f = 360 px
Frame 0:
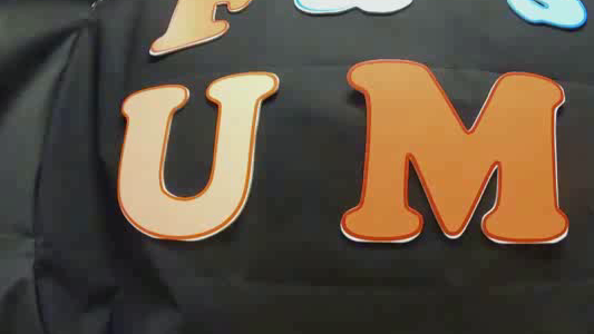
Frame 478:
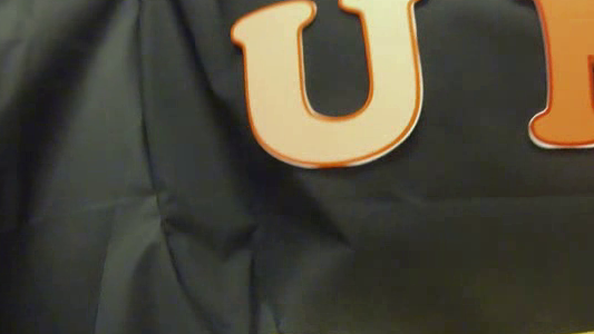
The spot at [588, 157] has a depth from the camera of 350 mm.
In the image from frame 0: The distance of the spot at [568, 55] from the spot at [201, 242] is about 792 mm.
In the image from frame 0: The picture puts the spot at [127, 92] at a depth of 730 mm.
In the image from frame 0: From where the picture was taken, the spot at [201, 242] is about 571 mm away.
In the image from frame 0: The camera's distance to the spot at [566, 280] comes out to 433 mm.
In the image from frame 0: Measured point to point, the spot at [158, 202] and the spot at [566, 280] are 724 mm apart.
